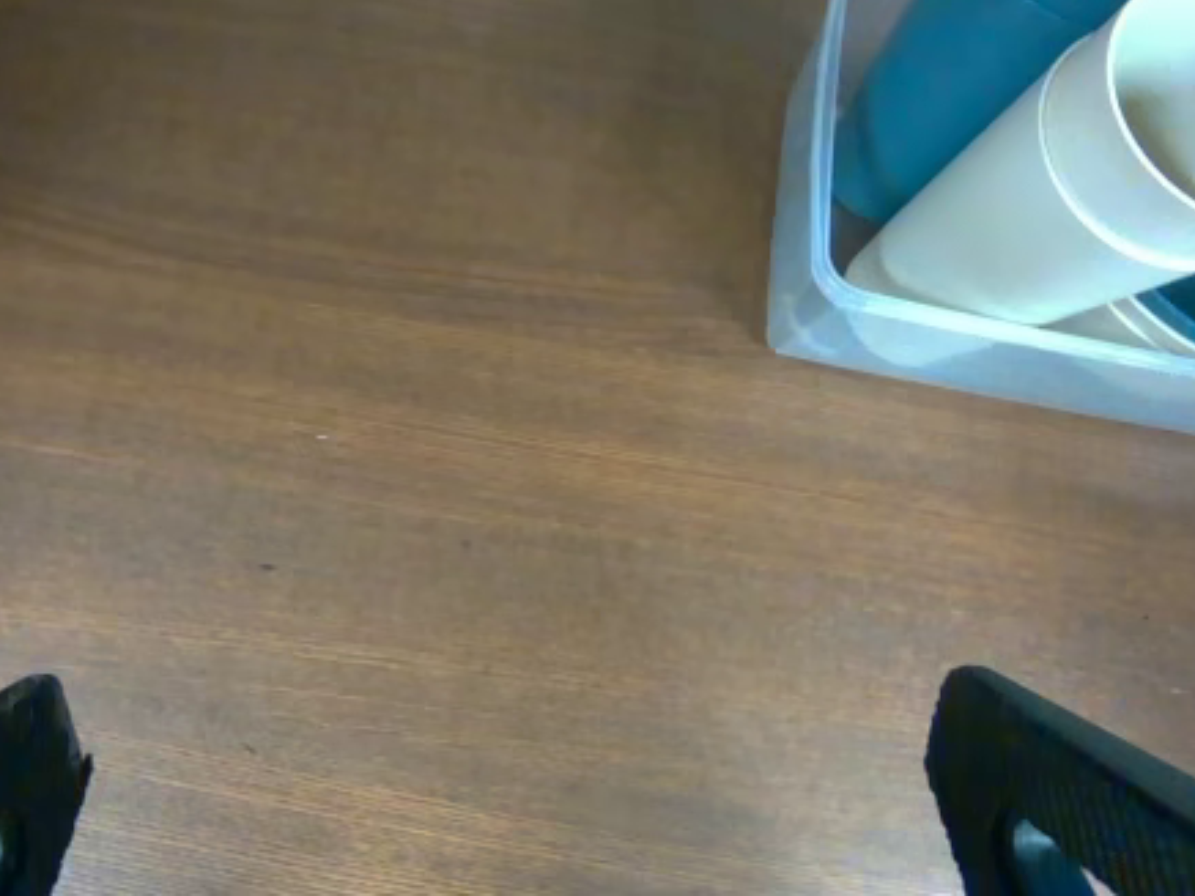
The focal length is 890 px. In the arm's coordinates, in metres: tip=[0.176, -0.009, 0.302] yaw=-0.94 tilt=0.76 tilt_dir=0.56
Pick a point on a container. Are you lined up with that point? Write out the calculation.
Container: pixel (837, 324)
Spot straight below the gripper: (463, 691)
Gap right in the image ≈ 0.158 m
Gap up in the image ≈ 0.155 m
Image right, in the arm's axes = (cos(yaw), sin(yaw)) = (cos(-0.94), sin(-0.94)) = (0.590, -0.808)
Image up, in the arm's axes = (-sin(yaw), cos(yaw)) = (0.808, 0.590)
Move = gap right × image right + gap up × image up = 0.158 × (0.590, -0.808) + 0.155 × (0.808, 0.590) = (0.218, -0.036) m
Target = tip + move = (0.176, -0.009) + (0.218, -0.036) = (0.394, -0.045) m
Distance to move = √(0.218² + (-0.036)²) = 0.221 m
Lined up (within 0.02 m)? 0.221 ≥ 0.02, so no
